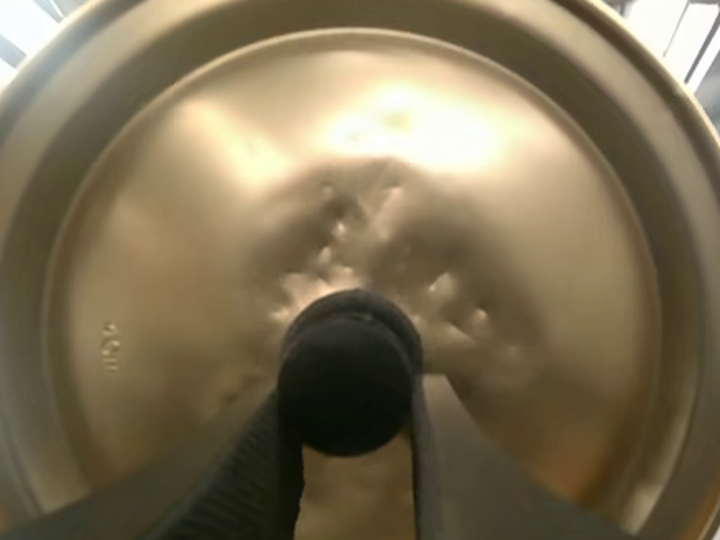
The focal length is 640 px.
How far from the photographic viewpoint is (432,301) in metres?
0.147

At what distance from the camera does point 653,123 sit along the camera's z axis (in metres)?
0.133

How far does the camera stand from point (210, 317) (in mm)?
151

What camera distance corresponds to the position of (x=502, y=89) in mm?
143

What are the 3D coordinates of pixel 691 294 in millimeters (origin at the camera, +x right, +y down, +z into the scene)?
(75, 6, 138)

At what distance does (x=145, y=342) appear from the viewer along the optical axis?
154mm

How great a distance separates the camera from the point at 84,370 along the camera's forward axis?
157 millimetres

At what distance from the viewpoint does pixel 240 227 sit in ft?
0.485

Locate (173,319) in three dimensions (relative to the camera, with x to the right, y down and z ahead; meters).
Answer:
(-0.043, 0.011, 0.153)

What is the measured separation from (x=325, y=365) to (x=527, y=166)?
2.56 inches

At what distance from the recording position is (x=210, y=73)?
5.86 inches

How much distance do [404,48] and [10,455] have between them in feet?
0.416

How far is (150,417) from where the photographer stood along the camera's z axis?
0.155 meters

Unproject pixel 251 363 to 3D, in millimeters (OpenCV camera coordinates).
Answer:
(-24, 21, 150)

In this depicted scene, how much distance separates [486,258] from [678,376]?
52mm

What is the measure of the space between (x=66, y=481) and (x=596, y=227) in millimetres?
135
